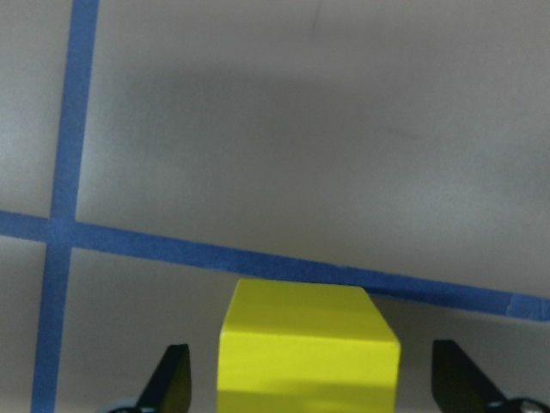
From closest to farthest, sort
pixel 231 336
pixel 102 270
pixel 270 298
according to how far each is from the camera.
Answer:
1. pixel 231 336
2. pixel 270 298
3. pixel 102 270

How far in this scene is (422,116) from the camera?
157mm

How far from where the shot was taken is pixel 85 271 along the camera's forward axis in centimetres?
16.2

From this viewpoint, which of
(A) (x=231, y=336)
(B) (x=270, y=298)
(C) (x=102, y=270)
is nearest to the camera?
(A) (x=231, y=336)

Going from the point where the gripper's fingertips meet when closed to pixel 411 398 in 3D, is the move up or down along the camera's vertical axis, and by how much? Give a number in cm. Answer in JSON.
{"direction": "down", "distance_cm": 2.4}

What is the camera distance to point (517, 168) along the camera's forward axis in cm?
15.9

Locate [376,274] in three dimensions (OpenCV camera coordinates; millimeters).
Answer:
(40, 28, 164)

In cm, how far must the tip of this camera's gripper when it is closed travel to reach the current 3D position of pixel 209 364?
4.2

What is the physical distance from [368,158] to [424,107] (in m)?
0.029

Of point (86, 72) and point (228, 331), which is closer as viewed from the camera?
point (228, 331)

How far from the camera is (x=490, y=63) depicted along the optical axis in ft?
0.508

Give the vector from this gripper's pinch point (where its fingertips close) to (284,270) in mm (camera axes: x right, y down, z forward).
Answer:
(-9, -32, 3)

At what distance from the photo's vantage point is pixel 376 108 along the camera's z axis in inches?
6.17

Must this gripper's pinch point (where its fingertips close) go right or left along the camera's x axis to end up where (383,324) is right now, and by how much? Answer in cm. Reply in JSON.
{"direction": "right", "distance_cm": 2.2}

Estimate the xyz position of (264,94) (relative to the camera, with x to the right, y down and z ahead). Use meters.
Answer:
(-0.006, -0.044, 0.156)

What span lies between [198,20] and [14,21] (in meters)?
0.071

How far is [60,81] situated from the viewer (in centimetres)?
15.5

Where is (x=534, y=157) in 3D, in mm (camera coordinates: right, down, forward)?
(102, -19, 159)

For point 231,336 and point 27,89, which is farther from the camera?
point 27,89

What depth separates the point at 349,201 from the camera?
0.526 ft

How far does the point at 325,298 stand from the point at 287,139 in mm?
63

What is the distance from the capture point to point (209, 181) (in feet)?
0.523

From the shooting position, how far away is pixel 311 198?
0.160 m

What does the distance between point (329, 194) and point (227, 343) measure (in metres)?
0.073

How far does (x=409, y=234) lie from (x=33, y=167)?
0.153 m

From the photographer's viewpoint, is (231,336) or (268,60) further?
(268,60)
